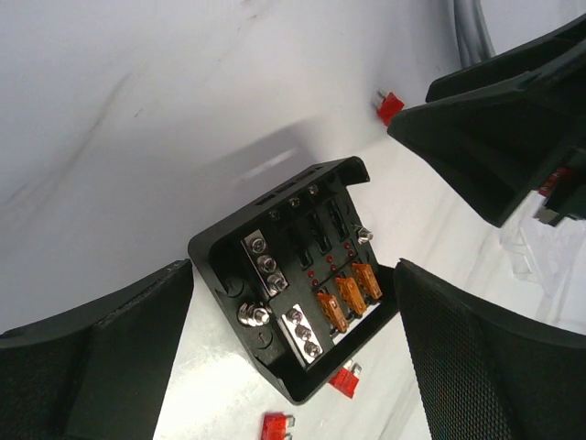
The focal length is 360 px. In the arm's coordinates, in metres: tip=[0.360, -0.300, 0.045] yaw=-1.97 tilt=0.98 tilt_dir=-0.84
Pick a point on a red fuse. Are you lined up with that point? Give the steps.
Red fuse: at (276, 423)
Going straight down, the gripper lands at: (270, 262)
Gap right in the image ≈ 0.016 m
Gap up in the image ≈ -0.090 m
Image right, in the arm's axes = (cos(yaw), sin(yaw)) = (cos(-1.97), sin(-1.97)) = (-0.389, -0.921)
Image up, in the arm's axes = (-sin(yaw), cos(yaw)) = (0.921, -0.389)
Move = gap right × image right + gap up × image up = 0.016 × (-0.389, -0.921) + (-0.090) × (0.921, -0.389) = (-0.089, 0.020) m
Target = tip + move = (0.360, -0.300) + (-0.089, 0.020) = (0.271, -0.280) m
Distance to move = √((-0.089)² + 0.020²) = 0.091 m
Lined up (within 0.02 m)? 0.091 ≥ 0.02, so no
